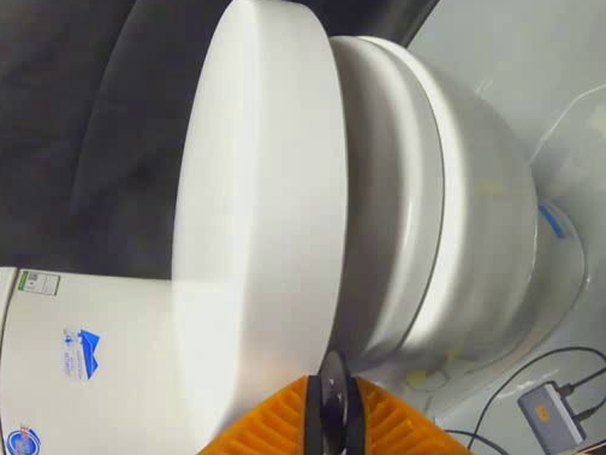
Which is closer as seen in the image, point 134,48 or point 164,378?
point 164,378

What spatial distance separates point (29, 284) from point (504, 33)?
916 millimetres

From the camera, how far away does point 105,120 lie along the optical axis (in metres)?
0.739

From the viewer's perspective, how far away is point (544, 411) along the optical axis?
378mm

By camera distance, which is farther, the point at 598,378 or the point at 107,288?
the point at 107,288

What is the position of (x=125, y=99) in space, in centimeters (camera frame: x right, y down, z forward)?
(-37.3, -30.1, 72.1)

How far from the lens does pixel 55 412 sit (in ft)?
1.120

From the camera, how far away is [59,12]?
529 mm

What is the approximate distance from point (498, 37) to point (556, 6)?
14.1 cm

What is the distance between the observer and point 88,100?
2.261 ft

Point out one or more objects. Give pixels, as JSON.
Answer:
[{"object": "bowl", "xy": [446, 218]}, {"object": "lid", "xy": [260, 218]}]

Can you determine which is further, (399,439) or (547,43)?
(547,43)

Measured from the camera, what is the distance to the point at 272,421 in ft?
0.355

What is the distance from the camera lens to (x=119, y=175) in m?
0.848

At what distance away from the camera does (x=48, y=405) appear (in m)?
0.344

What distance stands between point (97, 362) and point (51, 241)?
0.662 meters

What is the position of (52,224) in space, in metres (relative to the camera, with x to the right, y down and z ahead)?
(-0.648, -0.006, 0.869)

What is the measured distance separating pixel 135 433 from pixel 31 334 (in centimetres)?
19.9
